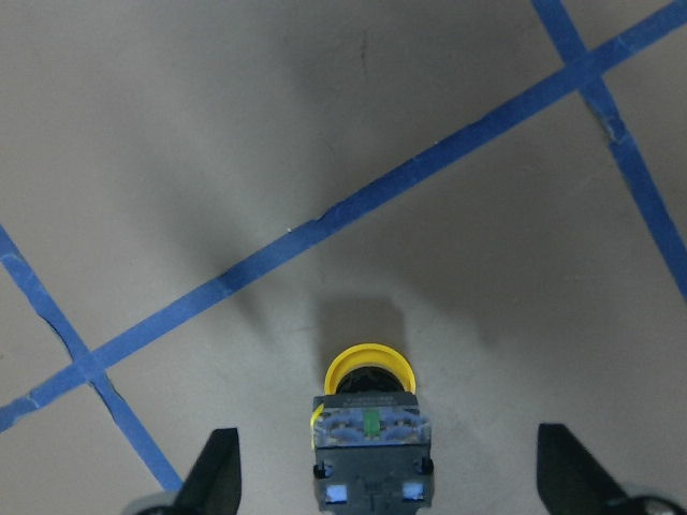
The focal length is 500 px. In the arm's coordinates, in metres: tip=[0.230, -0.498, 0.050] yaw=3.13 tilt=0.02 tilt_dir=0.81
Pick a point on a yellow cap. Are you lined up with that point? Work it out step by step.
Yellow cap: pixel (366, 354)
Where the gripper would land: (385, 437)
Gap right in the picture ≈ -0.005 m
Gap up in the picture ≈ 0.011 m
Picture right, in the arm's axes = (cos(yaw), sin(yaw)) = (cos(3.13), sin(3.13)) = (-1.000, 0.012)
Picture up, in the arm's axes = (-sin(yaw), cos(yaw)) = (-0.012, -1.000)
Move = gap right × picture right + gap up × picture up = -0.005 × (-1.000, 0.012) + 0.011 × (-0.012, -1.000) = (0.005, -0.011) m
Goal = tip + move = (0.230, -0.498) + (0.005, -0.011) = (0.235, -0.509) m
Length of the move = √(0.005² + (-0.011)²) = 0.012 m
Lined up (within 0.02 m)? 0.012 < 0.02, so yes
